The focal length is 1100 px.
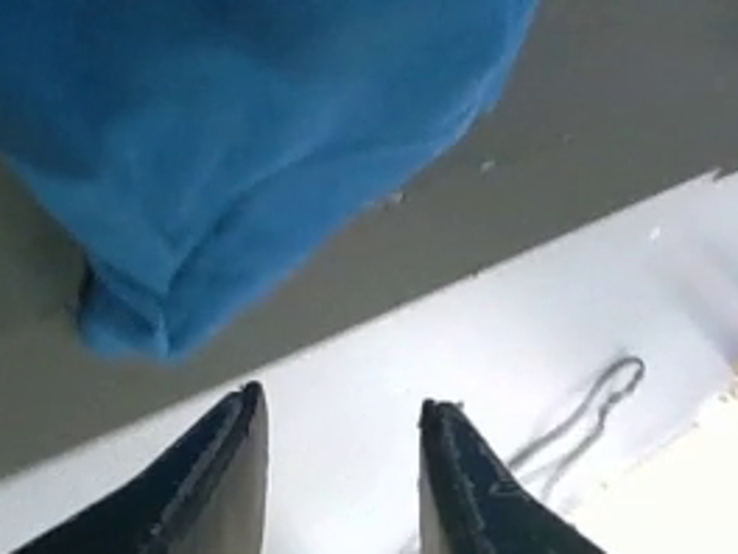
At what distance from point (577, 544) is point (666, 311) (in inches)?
19.36

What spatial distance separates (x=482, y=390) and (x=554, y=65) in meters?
0.196

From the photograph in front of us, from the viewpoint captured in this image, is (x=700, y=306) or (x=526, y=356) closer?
(x=526, y=356)

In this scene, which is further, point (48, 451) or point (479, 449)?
point (48, 451)

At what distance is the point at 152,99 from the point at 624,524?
0.955m

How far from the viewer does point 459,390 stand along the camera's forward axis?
0.430 m

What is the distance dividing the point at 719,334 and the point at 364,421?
40.8 centimetres

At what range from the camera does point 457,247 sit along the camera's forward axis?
320 mm

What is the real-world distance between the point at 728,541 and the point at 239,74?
0.928 meters

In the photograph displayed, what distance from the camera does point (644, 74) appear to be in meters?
0.322

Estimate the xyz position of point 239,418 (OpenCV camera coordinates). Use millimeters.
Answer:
(-15, 17, 129)

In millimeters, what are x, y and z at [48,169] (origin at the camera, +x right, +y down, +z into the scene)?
(-49, -16, 168)

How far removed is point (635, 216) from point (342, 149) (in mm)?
226

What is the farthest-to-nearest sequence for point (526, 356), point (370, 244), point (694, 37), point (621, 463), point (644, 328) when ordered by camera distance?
point (621, 463) > point (644, 328) > point (526, 356) > point (694, 37) > point (370, 244)

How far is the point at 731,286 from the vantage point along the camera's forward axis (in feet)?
2.046

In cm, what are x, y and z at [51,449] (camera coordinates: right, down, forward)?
(-7.3, 3.9, 25.1)

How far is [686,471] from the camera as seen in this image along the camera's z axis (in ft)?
3.281

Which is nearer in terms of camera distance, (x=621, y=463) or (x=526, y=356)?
(x=526, y=356)

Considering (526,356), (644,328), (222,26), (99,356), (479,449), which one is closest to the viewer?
(479,449)

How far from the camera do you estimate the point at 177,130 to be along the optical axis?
0.608 feet

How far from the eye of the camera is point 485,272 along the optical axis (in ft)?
1.152

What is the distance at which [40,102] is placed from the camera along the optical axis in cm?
15.8

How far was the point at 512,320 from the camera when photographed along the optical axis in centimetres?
41.0
